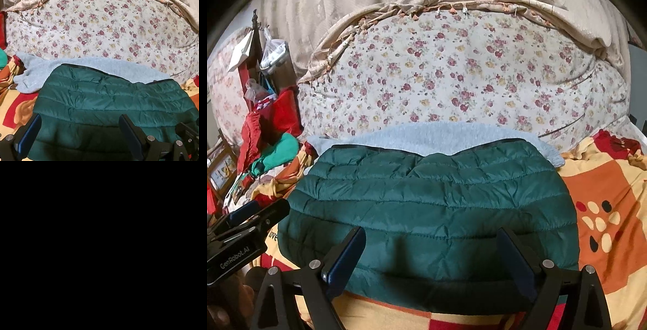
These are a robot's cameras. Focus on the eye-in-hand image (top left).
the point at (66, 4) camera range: 48 centimetres
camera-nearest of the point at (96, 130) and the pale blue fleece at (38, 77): The point at (96, 130)
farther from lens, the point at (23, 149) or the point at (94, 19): The point at (94, 19)
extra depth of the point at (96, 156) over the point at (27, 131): 8 centimetres
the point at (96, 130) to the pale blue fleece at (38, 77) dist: 38 centimetres
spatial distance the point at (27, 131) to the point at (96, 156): 12 centimetres
